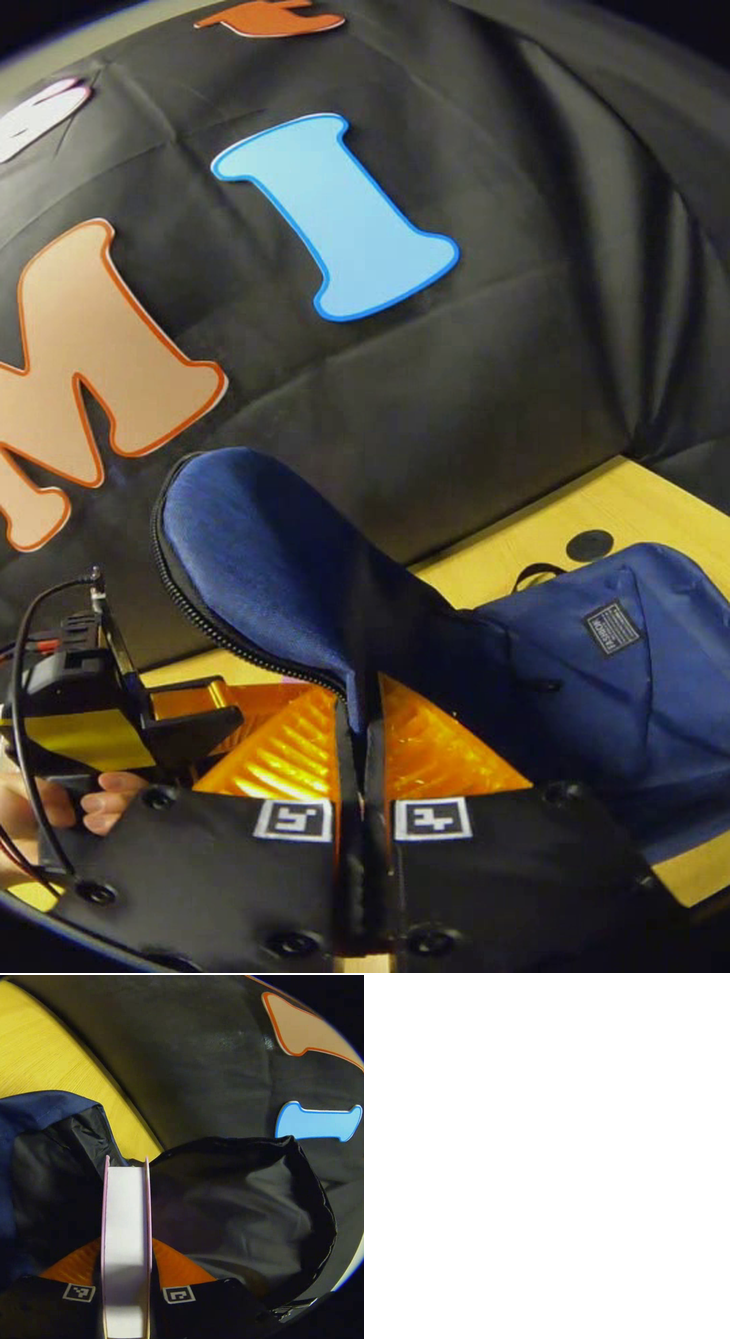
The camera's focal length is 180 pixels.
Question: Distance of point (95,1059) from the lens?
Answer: Around 27.2 cm.

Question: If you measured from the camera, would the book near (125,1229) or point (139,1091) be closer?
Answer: The book near (125,1229).

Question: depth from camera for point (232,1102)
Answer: Around 34.0 cm.

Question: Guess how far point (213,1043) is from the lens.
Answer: Around 22.0 cm.

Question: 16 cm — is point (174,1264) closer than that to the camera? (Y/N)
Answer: Y.

